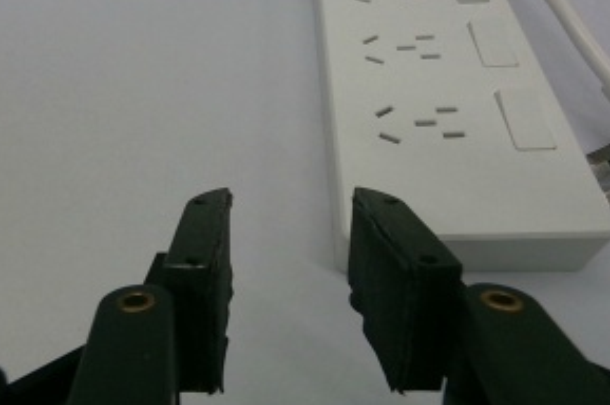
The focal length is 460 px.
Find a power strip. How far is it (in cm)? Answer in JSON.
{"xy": [450, 136], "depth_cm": 16.8}
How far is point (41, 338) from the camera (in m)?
0.164
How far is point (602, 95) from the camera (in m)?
0.206
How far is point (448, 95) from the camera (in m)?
0.180
